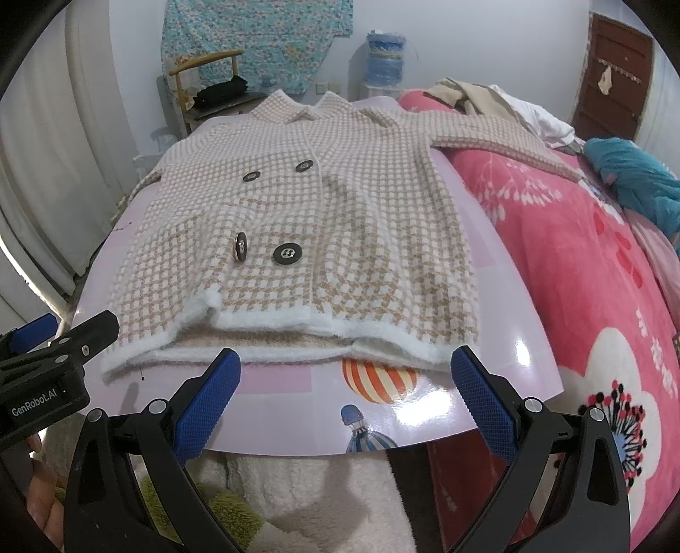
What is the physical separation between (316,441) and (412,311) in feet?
0.40

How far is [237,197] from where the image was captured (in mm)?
296

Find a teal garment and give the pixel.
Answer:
(638, 179)

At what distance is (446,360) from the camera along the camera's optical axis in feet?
0.58

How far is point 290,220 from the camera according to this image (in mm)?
255

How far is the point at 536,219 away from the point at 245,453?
0.40m

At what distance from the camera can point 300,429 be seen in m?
0.16

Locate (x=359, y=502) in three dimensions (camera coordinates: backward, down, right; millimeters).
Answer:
(-147, 168, 11)

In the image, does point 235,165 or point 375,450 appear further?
point 235,165

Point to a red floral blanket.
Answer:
(574,264)

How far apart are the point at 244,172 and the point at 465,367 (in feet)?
1.20

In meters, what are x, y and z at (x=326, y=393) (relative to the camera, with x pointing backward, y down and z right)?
(-0.180, 0.083, -0.013)

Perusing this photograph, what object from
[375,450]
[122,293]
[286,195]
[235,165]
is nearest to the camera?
[375,450]

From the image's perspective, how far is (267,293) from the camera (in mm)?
204

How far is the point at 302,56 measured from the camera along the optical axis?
1196 mm

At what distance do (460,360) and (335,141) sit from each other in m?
0.39

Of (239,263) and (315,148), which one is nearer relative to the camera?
(239,263)

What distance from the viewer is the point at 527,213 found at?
0.28 meters

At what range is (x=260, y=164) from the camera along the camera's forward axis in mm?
349
